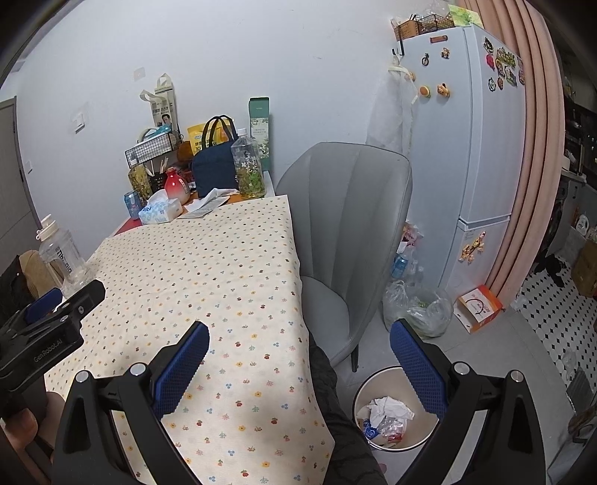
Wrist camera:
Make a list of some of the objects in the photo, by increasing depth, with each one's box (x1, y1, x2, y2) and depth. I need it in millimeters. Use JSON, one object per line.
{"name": "clear plastic bag", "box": [377, 416, 407, 444], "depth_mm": 538}
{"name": "white trash can", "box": [353, 366, 438, 452], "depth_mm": 558}
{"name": "tissue pack", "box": [139, 189, 182, 225], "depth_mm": 626}
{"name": "gray chair", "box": [276, 142, 412, 372], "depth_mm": 631}
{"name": "clear plastic bottle", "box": [231, 128, 266, 199], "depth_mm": 634}
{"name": "blue can", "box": [124, 191, 143, 220], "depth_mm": 701}
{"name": "navy blue tote bag", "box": [191, 115, 238, 198], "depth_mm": 718}
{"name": "red jar", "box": [164, 167, 190, 205], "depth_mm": 724}
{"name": "green box", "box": [249, 97, 270, 171], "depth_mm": 845}
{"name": "clear plastic bag", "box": [382, 281, 453, 337], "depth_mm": 889}
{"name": "orange cardboard box", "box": [454, 285, 503, 333], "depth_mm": 946}
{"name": "clear plastic bag", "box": [366, 56, 418, 157], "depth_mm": 980}
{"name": "blue can", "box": [391, 254, 408, 279], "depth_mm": 1042}
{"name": "clear plastic bottle", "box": [401, 259, 418, 286], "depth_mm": 1092}
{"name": "clear plastic bottle", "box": [414, 265, 424, 287], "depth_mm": 1126}

